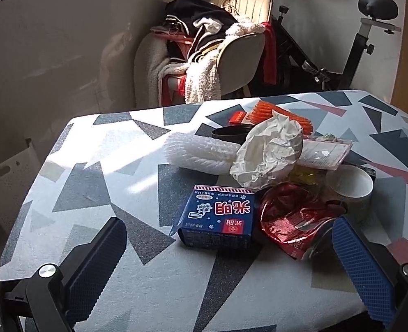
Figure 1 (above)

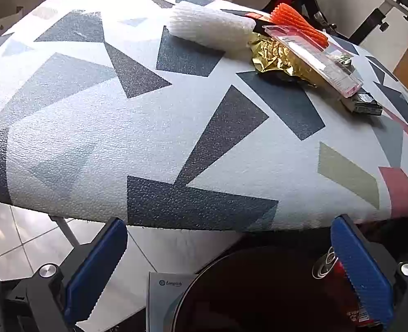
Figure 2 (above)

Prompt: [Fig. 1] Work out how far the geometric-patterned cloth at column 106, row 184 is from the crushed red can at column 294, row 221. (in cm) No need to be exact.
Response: 31 cm

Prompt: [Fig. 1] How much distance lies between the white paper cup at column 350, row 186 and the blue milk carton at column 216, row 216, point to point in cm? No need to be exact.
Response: 18 cm

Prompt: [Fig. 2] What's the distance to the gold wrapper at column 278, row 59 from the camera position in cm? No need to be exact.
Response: 33 cm

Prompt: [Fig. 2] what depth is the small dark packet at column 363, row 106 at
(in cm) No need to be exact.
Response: 31 cm

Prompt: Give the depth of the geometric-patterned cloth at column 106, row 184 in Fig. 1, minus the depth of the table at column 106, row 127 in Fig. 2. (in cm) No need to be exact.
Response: 22 cm

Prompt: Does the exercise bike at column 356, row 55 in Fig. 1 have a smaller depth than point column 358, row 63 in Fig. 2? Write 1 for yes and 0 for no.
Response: 0

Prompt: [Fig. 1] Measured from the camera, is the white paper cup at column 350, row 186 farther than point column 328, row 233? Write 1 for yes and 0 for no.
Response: 1

